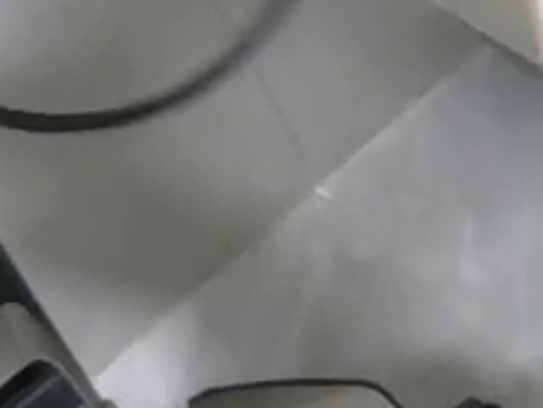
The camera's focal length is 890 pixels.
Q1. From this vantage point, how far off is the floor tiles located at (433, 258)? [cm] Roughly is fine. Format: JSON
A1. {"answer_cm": 108}

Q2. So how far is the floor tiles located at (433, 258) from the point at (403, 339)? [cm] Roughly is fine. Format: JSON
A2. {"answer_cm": 11}

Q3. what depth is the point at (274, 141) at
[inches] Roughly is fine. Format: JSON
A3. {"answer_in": 40}

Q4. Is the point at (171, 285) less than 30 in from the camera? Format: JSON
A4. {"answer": false}

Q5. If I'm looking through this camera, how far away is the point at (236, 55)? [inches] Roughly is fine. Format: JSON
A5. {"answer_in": 37}

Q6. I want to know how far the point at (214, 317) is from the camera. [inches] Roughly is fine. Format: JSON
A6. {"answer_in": 46}

